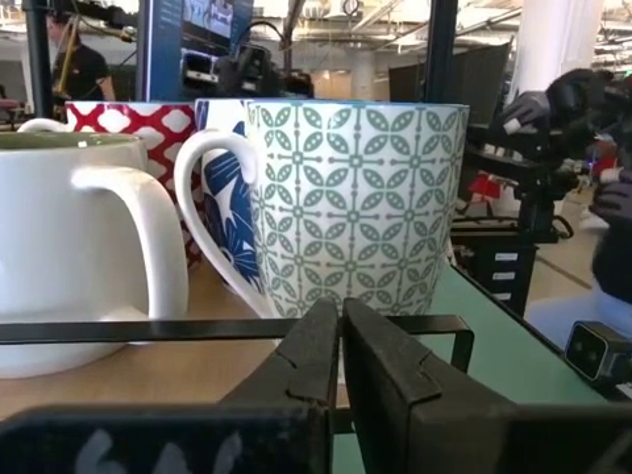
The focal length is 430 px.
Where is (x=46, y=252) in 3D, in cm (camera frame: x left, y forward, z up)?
(9.6, 14.7, -0.5)

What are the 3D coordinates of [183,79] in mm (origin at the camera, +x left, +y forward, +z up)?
(180, 572, 214)

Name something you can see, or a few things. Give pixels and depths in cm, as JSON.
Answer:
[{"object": "green-patterned mug", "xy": [350, 212], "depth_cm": 14.1}]

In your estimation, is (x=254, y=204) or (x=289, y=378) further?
(x=254, y=204)

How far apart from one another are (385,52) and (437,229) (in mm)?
4388

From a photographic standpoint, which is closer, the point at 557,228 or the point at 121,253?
the point at 121,253

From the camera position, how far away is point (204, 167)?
232 millimetres

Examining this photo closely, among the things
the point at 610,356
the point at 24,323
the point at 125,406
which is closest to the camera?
the point at 125,406

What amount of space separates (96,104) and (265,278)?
14.0 cm

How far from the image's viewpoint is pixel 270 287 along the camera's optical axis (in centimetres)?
17.1

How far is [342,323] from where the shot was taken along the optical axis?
0.095 metres

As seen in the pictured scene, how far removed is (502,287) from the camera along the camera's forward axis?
0.918 meters

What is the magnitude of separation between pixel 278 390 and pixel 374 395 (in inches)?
0.89

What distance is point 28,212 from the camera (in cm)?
14.2

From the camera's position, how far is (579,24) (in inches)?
109.53

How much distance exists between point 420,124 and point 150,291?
0.344 ft

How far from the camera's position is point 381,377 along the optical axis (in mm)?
71

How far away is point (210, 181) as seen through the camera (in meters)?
0.227
